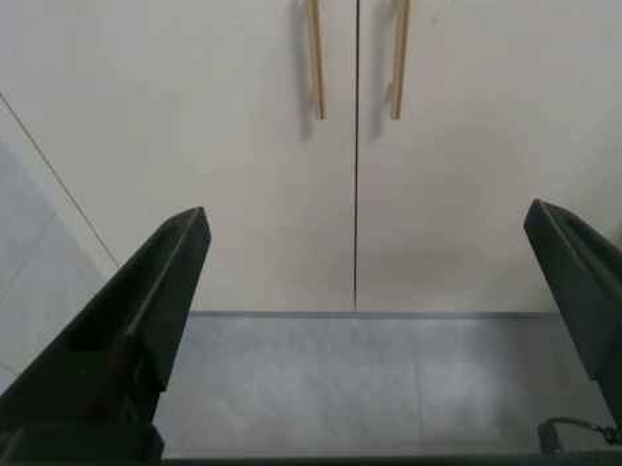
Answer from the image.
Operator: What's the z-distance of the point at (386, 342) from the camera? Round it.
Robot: 0.85 metres
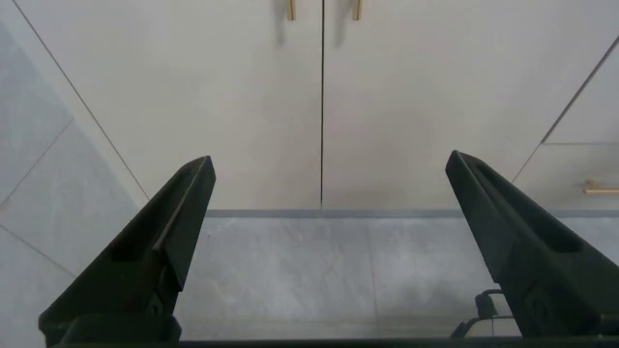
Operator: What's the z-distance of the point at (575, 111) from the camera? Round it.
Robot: 0.52 metres
